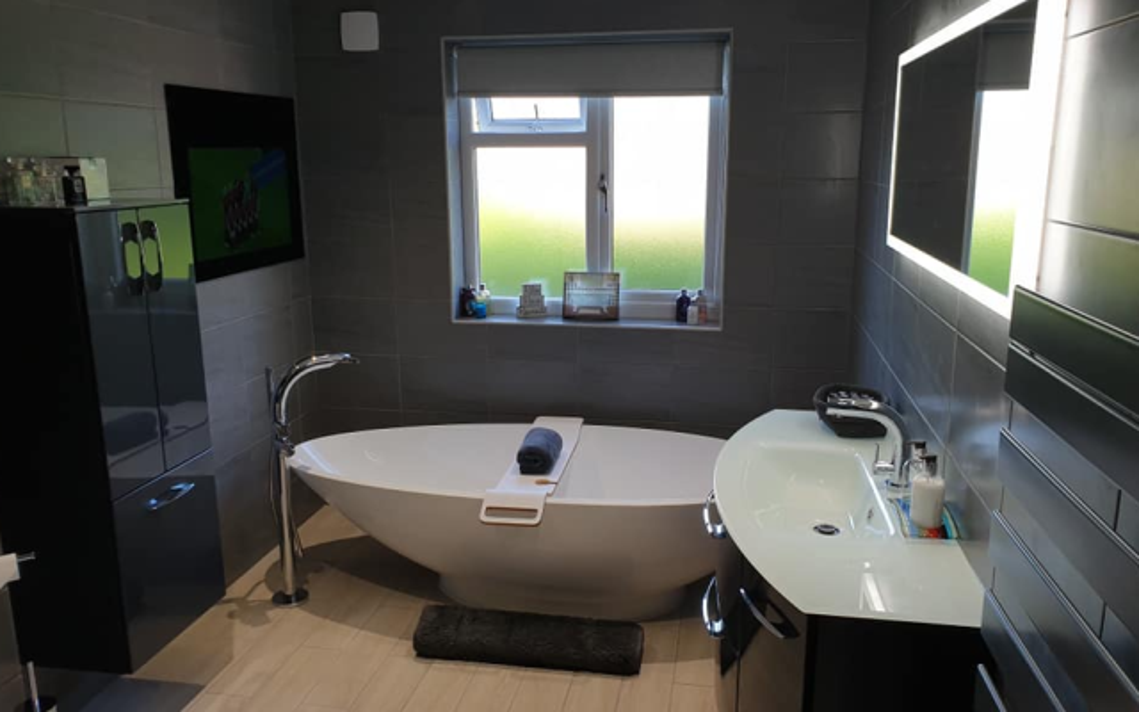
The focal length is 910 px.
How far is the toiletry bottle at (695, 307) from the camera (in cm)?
409.0
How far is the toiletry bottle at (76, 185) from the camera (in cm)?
260.9
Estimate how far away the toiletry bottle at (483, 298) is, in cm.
432.8
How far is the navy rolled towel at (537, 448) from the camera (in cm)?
357.8
